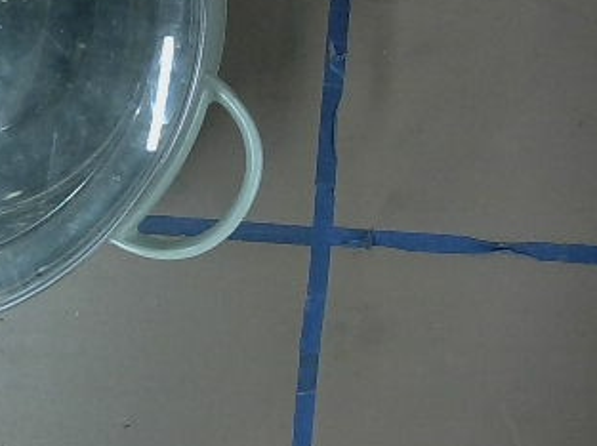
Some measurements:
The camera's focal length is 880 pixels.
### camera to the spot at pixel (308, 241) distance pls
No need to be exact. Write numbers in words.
four hundred forty-nine millimetres

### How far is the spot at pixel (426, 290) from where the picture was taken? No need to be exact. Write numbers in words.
four hundred fifty-eight millimetres

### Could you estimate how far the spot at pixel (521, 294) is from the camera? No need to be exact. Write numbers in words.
four hundred sixty-one millimetres

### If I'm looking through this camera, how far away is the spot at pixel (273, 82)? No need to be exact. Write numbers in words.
four hundred thirty-two millimetres

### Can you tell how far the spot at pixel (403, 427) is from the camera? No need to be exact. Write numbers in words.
four hundred seventy-three millimetres

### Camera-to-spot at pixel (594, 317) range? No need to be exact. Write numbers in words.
four hundred sixty-six millimetres

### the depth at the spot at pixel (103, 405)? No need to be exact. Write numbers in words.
four hundred sixty-two millimetres

